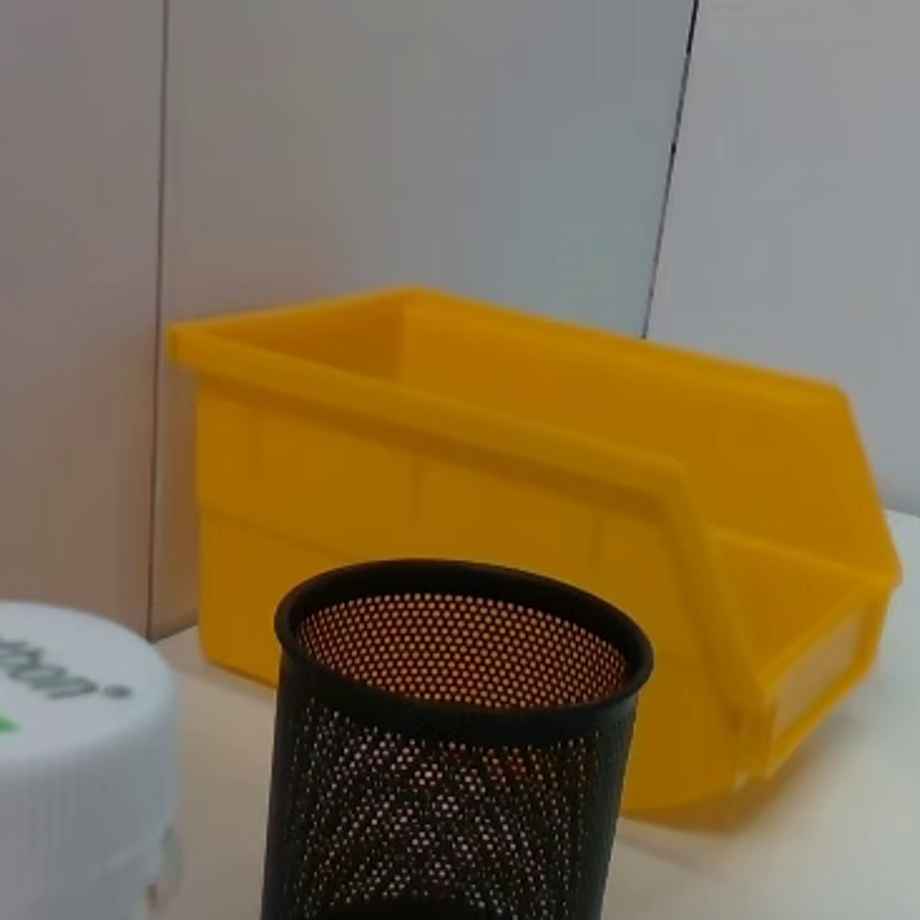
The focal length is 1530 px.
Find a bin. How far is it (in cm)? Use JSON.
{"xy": [581, 458], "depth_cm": 42.5}
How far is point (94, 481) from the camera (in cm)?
49.9
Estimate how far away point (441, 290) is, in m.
0.657
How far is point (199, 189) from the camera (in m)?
0.506
